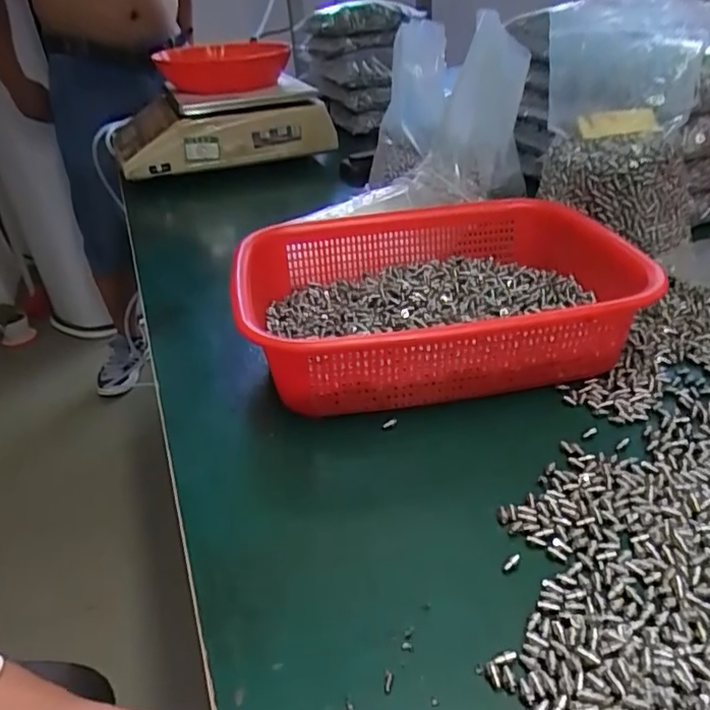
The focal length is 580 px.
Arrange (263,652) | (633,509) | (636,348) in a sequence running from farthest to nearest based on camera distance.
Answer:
(636,348) > (633,509) > (263,652)

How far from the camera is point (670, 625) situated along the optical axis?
25.2 centimetres

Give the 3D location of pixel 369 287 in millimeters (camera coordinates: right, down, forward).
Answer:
(12, -56, 484)

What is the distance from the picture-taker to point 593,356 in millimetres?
391

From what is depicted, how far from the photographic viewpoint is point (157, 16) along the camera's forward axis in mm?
2396

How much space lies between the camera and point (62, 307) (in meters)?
2.355

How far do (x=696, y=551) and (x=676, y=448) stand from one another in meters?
0.079

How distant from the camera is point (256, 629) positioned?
27.1 cm

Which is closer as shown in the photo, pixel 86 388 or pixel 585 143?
pixel 585 143

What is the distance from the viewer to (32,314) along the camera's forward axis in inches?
101.28

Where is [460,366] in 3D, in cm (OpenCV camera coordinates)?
(6.8, 0.8, 37.4)

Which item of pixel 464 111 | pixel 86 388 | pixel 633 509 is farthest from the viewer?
pixel 86 388

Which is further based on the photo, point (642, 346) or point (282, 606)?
point (642, 346)

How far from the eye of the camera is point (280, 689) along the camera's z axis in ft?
0.803

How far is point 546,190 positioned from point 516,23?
0.819 ft

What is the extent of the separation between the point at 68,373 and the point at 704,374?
2010 mm

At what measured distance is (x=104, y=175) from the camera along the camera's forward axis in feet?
5.226

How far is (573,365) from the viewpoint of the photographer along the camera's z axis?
390 mm

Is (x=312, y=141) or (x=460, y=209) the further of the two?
(x=312, y=141)

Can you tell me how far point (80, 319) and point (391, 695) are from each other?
90.71 inches

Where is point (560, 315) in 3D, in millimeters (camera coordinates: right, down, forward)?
(124, -24, 348)

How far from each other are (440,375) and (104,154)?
1461 mm

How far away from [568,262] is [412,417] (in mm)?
248
